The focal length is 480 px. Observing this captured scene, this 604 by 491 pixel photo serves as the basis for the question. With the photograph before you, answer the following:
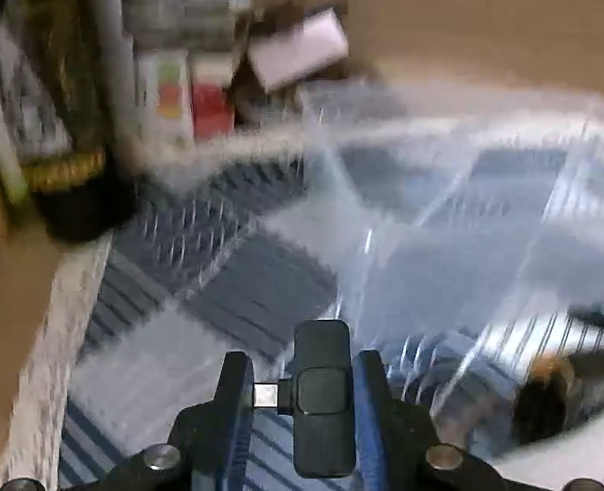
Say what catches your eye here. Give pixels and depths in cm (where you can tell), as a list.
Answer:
- clear plastic bin [500, 195]
- dark metal flashlight [602, 375]: 19.6 cm
- wine bottle [40, 55]: 21.4 cm

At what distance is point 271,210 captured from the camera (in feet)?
0.974

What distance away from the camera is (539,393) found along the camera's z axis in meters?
0.193

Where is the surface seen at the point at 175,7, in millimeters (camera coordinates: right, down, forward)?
(-83, -156, 281)

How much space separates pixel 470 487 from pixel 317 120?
0.217 metres

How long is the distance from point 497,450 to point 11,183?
0.329 m

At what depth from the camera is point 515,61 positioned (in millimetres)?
410

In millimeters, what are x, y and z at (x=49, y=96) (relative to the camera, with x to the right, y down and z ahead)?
(-138, -81, 229)

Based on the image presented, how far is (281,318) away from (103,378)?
90mm

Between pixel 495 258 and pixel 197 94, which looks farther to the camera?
pixel 197 94

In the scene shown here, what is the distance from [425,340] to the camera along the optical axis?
22.2cm

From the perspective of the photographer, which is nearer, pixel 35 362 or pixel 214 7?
pixel 35 362

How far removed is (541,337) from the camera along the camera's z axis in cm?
22.3

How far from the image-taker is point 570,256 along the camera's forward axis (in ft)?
0.674

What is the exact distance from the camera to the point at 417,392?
200 mm

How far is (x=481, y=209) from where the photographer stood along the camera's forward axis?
12.61 inches

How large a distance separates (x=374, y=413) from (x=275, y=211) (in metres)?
0.216
